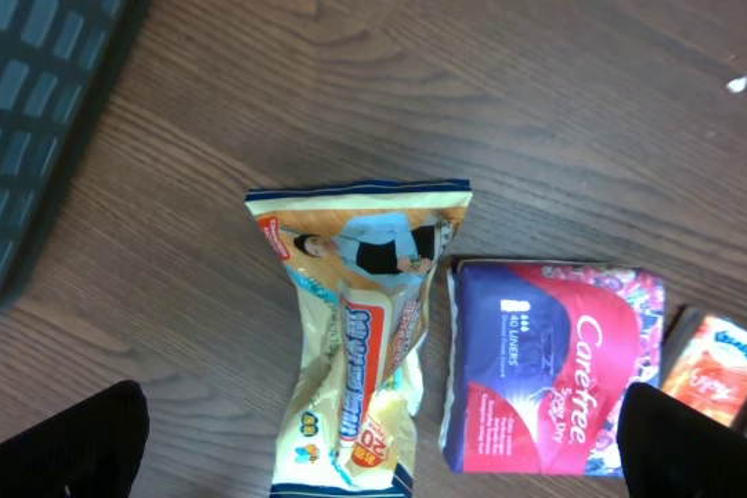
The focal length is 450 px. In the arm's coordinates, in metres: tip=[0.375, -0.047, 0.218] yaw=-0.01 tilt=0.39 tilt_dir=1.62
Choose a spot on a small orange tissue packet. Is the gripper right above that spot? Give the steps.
Small orange tissue packet: at (724, 354)
Where the gripper would land: (380, 295)
Offset right in the picture ≈ 0.222 m
Offset up in the picture ≈ -0.043 m
Picture right, in the arm's axes = (cos(yaw), sin(yaw)) = (cos(-0.01), sin(-0.01)) = (1.000, -0.010)
Picture up, in the arm's axes = (-sin(yaw), cos(yaw)) = (0.010, 1.000)
Move = offset right · picture right + offset up · picture up = 0.222 · (1.000, -0.010) + (-0.043) · (0.010, 1.000) = (0.222, -0.045) m
Target = tip + move = (0.375, -0.047) + (0.222, -0.045) = (0.597, -0.092) m
Length of the move = √(0.222² + (-0.045)²) = 0.227 m
Lined up (within 0.02 m)? 0.227 ≥ 0.02, so no
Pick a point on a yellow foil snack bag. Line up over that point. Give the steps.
Yellow foil snack bag: at (361, 234)
Where the gripper would land: (380, 295)
Offset right in the picture ≈ -0.012 m
Offset up in the picture ≈ 0.033 m
Picture right, in the arm's axes = (cos(yaw), sin(yaw)) = (cos(-0.01), sin(-0.01)) = (1.000, -0.010)
Picture up, in the arm's axes = (-sin(yaw), cos(yaw)) = (0.010, 1.000)
Move = offset right · picture right + offset up · picture up = -0.012 · (1.000, -0.010) + 0.033 · (0.010, 1.000) = (-0.012, 0.033) m
Target = tip + move = (0.375, -0.047) + (-0.012, 0.033) = (0.363, -0.014) m
Length of the move = √((-0.012)² + 0.033²) = 0.035 m
Already lined up (within 0.02 m)? 0.035 ≥ 0.02, so no
